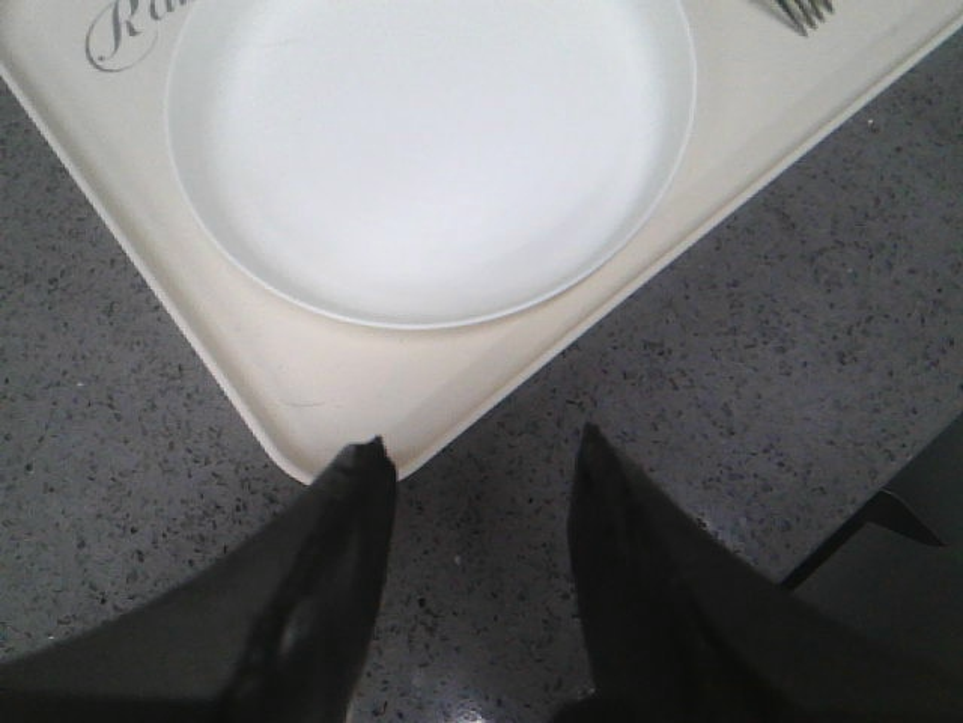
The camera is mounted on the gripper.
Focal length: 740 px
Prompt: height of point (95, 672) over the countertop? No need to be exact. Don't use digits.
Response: seven inches

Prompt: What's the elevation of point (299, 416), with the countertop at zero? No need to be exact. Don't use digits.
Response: zero inches

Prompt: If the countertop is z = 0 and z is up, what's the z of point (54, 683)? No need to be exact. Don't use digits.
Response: seven inches

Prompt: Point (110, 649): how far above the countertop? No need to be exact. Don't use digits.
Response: seven inches

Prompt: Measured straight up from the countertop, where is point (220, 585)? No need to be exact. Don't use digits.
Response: six inches

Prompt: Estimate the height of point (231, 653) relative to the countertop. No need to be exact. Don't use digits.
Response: seven inches

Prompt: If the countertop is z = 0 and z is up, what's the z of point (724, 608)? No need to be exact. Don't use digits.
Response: six inches

